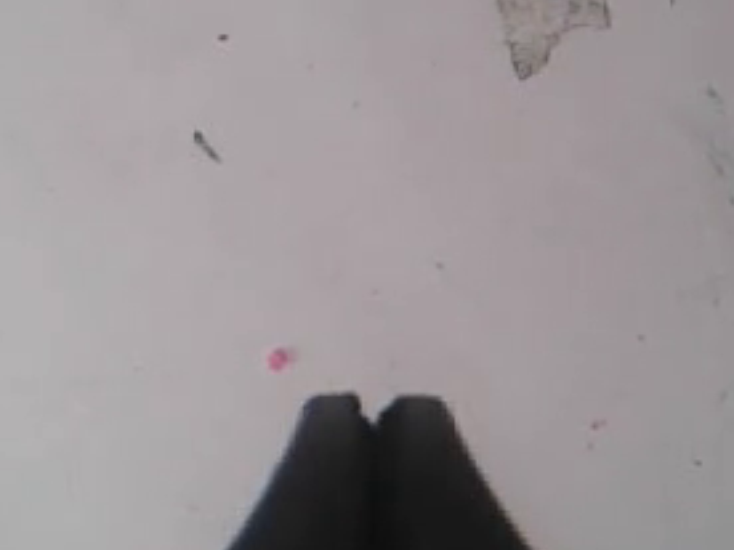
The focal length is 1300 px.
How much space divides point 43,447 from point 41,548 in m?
0.02

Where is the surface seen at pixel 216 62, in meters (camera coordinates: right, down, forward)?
(-0.029, -0.042, 0.253)

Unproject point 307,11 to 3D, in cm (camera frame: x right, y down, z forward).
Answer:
(-1.2, -5.1, 25.2)

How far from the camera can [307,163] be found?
0.26 meters

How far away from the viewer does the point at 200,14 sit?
251 mm

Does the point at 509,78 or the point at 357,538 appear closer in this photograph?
the point at 357,538

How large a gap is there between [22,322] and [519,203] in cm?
10.2

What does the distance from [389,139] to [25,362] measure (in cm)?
8.5

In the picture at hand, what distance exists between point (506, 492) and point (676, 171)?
0.07 meters

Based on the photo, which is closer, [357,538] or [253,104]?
[357,538]

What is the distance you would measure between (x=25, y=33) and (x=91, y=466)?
0.287 feet

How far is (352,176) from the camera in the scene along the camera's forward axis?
0.26 metres

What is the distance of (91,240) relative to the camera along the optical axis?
0.26 meters

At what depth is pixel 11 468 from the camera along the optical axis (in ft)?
0.88

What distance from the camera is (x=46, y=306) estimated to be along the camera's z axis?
26.1 cm

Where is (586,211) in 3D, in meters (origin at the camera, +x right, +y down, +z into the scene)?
(0.044, -0.013, 0.261)

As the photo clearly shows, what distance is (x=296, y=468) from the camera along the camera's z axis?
102mm

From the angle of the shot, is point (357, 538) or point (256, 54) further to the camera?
point (256, 54)

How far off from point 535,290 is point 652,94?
45mm

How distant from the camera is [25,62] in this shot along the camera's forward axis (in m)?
0.25

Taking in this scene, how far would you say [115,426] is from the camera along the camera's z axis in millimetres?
266
